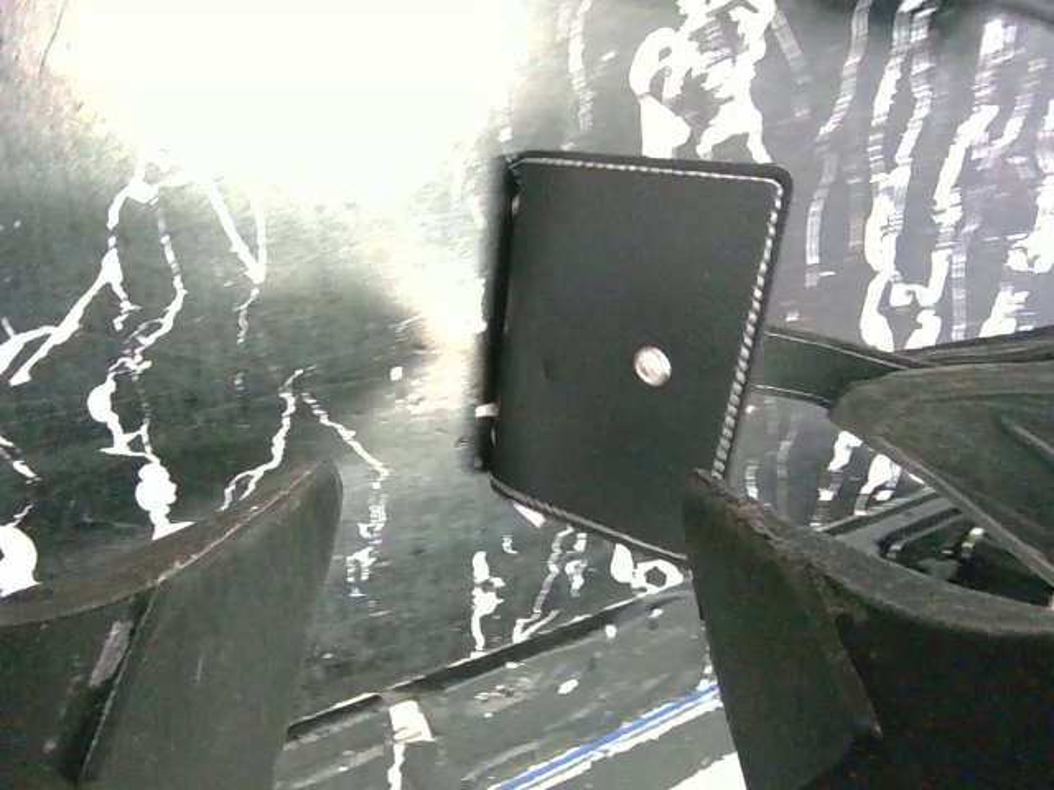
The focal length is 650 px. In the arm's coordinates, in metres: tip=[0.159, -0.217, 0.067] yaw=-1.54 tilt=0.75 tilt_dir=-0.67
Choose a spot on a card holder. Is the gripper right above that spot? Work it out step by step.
Card holder: pixel (638, 262)
Where the gripper would land: (412, 409)
Offset right in the image ≈ 0.047 m
Offset up in the image ≈ 0.046 m
Image right, in the arm's axes = (cos(yaw), sin(yaw)) = (cos(-1.54), sin(-1.54)) = (0.031, -1.000)
Image up, in the arm's axes = (-sin(yaw), cos(yaw)) = (1.000, 0.031)
Move = offset right × image right + offset up × image up = 0.047 × (0.031, -1.000) + 0.046 × (1.000, 0.031) = (0.047, -0.046) m
New position = tip + move = (0.159, -0.217) + (0.047, -0.046) = (0.206, -0.263) m
Length of the move = √(0.047² + (-0.046)²) = 0.066 m
Lined up (within 0.02 m)? 0.066 ≥ 0.02, so no
